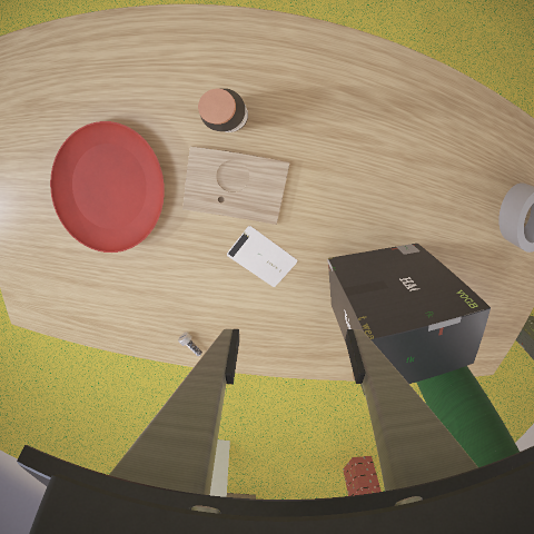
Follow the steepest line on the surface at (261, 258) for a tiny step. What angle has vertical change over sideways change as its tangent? 0 degrees
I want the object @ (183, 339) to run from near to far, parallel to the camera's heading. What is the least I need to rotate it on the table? 29 degrees
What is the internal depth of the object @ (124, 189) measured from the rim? 0.6 in
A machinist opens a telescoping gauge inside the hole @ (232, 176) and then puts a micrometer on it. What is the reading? 1.6 in
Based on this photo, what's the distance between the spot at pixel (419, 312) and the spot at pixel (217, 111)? 10.4 in
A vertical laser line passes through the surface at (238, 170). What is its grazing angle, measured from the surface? 89 degrees
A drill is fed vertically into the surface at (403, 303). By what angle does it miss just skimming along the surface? 0 degrees
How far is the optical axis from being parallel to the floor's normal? 26 degrees
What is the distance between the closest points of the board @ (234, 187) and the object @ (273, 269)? 0.4 in
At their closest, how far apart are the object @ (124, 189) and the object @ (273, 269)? 4.1 in
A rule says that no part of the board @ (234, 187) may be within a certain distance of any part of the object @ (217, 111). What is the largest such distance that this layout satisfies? 0.9 in
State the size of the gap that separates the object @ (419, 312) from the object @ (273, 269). 1.7 in
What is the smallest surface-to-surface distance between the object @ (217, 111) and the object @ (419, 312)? 8.3 in
